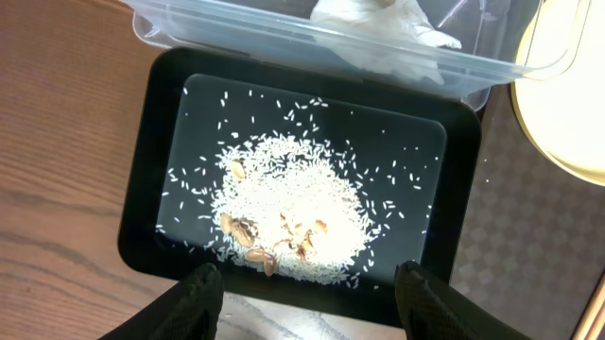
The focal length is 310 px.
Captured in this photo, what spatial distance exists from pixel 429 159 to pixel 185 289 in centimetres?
25.4

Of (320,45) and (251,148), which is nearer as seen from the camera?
(320,45)

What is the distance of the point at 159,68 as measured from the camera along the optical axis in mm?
249

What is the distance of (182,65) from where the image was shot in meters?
0.266

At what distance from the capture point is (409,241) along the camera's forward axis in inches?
11.09

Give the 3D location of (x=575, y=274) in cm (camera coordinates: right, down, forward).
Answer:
(24.7, 9.5, 27.7)

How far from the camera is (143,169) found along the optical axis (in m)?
0.262

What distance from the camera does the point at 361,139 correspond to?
281 millimetres

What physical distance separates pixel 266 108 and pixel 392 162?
0.126 m

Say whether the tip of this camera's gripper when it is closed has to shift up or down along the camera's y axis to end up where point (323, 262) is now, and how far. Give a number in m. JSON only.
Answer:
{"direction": "down", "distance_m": 0.050}

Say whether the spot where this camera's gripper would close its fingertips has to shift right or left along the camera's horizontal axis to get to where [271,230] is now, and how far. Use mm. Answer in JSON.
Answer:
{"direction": "left", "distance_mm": 29}

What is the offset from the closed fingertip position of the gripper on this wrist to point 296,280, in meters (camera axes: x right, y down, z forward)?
(-0.007, 0.068, 0.186)

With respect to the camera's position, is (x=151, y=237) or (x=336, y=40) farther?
(x=151, y=237)

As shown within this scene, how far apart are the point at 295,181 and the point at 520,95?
21.5 cm

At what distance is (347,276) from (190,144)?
0.624 feet

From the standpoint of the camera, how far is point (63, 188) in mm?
293

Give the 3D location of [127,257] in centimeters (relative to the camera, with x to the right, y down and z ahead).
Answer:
(-14.6, 7.1, 25.0)

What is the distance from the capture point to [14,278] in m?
0.296

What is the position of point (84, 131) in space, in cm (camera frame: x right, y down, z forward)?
(-21.2, -3.7, 29.2)

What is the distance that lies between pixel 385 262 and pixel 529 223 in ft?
0.449

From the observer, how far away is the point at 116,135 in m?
0.291

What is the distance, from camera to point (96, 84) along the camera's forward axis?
291mm

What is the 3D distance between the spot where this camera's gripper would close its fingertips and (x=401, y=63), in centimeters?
18.1

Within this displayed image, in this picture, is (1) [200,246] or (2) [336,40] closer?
(2) [336,40]

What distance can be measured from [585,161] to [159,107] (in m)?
0.383
